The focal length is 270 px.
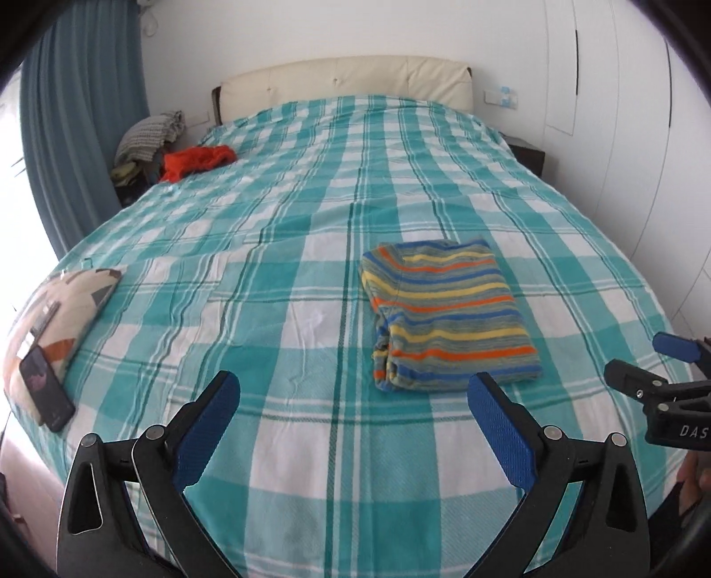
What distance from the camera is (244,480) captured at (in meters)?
0.201

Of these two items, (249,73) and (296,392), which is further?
(249,73)

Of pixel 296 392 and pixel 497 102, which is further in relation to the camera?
pixel 497 102

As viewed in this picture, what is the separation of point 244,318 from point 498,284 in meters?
0.357

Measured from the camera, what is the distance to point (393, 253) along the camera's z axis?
424 mm

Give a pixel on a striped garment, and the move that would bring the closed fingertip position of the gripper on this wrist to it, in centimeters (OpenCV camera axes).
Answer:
(449,311), offset (12.2, -1.3, 19.5)

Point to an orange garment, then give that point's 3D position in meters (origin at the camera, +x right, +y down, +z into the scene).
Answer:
[198, 161], at (-0.740, -0.642, 1.063)

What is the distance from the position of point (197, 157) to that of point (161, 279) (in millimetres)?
992

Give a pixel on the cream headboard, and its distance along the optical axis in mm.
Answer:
(347,80), 1248 mm

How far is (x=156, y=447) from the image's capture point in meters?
0.055

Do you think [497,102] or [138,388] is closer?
[138,388]

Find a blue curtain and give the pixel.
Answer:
[85,111]

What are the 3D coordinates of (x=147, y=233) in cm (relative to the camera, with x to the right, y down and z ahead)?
(-57.5, -17.3, 60.4)

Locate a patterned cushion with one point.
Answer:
(58, 307)

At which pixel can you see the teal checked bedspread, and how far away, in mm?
[285,249], 466 mm

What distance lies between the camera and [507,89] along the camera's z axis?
1263 millimetres

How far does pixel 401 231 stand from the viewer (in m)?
0.483

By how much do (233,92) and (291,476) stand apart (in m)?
2.021

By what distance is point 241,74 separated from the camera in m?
1.273

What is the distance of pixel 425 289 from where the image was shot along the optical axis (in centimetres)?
36.5

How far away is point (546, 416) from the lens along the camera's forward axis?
216 millimetres

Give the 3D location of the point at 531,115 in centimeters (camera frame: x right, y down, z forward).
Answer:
(130.7, -130.1, 134.7)

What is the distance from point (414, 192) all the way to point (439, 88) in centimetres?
121.4
